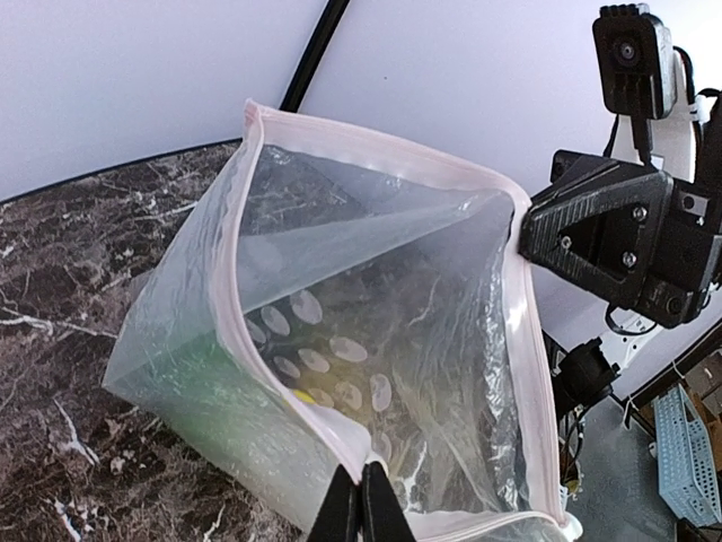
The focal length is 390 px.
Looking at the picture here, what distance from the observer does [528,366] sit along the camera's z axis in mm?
125

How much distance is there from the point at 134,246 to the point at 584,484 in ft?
2.397

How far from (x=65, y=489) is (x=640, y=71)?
457mm

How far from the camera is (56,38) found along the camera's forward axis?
31.3 cm

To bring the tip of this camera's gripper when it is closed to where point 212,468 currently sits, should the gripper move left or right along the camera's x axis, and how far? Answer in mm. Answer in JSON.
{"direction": "left", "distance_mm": 126}

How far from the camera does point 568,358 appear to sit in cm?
49.6

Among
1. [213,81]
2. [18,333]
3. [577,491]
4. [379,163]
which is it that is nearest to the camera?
[379,163]

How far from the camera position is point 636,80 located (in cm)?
12.6

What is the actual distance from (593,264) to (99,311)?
0.427 meters

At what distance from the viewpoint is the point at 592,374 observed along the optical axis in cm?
45.6

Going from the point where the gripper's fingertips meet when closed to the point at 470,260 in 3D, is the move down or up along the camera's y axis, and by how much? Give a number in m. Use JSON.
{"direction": "up", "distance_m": 0.059}

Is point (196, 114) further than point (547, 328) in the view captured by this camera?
No

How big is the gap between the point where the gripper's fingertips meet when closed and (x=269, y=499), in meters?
0.241

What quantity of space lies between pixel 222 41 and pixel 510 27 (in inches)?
19.73

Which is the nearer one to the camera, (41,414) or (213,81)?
(41,414)

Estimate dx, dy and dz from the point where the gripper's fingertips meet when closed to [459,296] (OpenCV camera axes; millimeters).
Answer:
(41, -44, 58)

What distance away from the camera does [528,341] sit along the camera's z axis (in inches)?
4.95

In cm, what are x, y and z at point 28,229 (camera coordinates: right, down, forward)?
(-39.8, -5.3, 36.0)

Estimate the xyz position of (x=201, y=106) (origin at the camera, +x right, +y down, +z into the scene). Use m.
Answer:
(-0.268, -0.296, 0.614)

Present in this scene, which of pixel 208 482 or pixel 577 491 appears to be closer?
pixel 208 482

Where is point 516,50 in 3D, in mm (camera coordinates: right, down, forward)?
(292, -393, 565)

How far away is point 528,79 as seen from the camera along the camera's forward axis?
57.7 centimetres

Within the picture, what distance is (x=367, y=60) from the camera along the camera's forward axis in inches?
28.12

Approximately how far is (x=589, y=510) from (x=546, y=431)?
519 mm

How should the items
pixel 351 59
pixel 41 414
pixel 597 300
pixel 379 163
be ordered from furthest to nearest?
pixel 351 59 → pixel 597 300 → pixel 41 414 → pixel 379 163

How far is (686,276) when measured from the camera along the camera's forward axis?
0.130m
